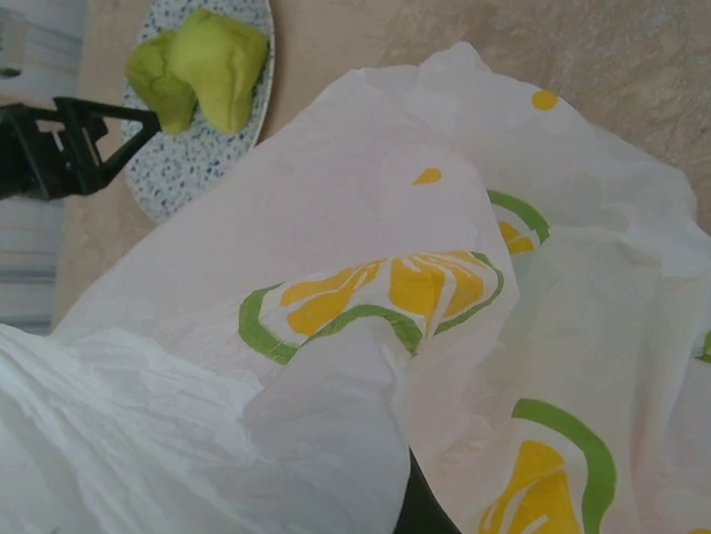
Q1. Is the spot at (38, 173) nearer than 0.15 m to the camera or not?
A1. No

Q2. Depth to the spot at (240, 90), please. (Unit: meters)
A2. 0.384 m

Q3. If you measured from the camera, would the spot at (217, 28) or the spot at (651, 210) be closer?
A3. The spot at (651, 210)

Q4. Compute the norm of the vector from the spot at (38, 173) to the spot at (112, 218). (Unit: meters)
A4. 0.255 m

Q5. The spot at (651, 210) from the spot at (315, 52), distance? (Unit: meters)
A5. 0.273 m

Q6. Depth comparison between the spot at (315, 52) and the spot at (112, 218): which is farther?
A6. The spot at (112, 218)

